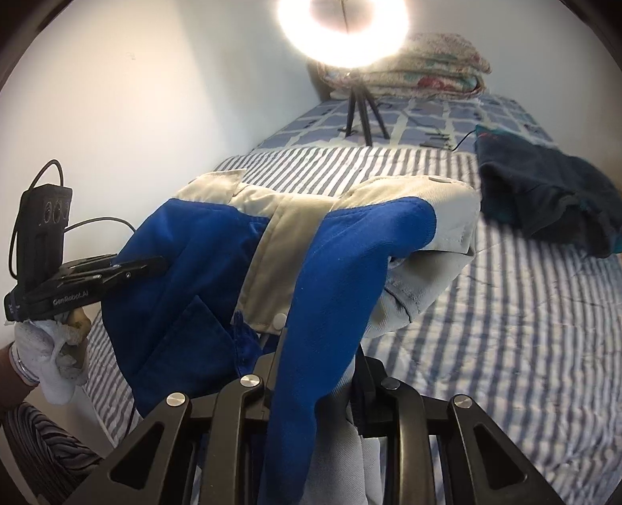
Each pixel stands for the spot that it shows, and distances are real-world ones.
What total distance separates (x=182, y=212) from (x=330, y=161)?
0.373 meters

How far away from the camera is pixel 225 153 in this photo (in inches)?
28.88

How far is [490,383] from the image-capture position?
0.491ft

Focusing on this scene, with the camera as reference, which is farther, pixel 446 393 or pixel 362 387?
pixel 446 393

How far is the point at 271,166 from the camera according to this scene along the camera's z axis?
54.4 cm

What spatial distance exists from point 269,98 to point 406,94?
57.0cm

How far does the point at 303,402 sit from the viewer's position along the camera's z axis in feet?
0.194

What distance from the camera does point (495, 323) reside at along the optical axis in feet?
0.613

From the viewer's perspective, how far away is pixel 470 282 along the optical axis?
227 millimetres

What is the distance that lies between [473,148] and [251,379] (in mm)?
605

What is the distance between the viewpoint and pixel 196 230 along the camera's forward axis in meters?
0.185

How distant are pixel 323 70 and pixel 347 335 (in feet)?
3.781

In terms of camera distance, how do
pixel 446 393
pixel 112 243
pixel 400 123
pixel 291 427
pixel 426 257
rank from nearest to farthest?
1. pixel 291 427
2. pixel 426 257
3. pixel 446 393
4. pixel 112 243
5. pixel 400 123

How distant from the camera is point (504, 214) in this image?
10.23 inches

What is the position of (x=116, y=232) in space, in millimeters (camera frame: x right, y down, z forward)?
(-506, -60, 485)

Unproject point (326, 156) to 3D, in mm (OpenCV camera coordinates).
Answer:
(33, -215, 514)

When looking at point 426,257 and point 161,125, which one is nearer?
point 426,257

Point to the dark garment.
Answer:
(553, 198)
